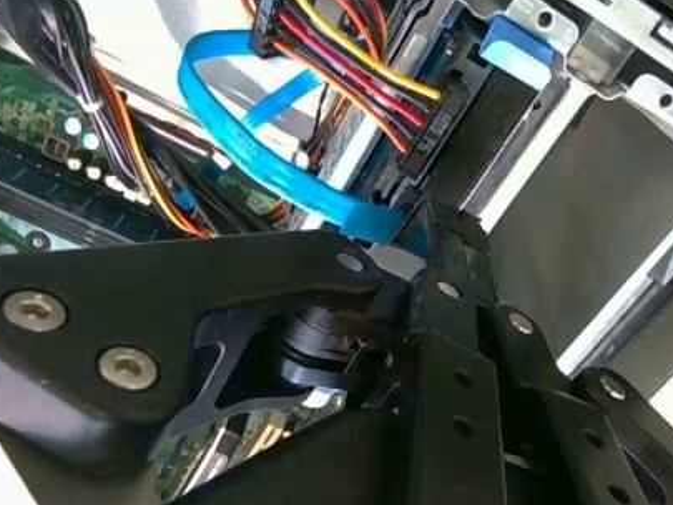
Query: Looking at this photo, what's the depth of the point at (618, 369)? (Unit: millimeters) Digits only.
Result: 171
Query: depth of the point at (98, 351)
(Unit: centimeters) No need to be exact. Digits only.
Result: 8
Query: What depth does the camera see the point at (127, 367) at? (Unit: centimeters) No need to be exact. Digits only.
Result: 8
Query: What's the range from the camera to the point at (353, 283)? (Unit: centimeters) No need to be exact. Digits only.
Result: 11
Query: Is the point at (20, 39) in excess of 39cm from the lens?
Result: no
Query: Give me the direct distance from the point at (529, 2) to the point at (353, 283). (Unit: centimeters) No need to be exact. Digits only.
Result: 8
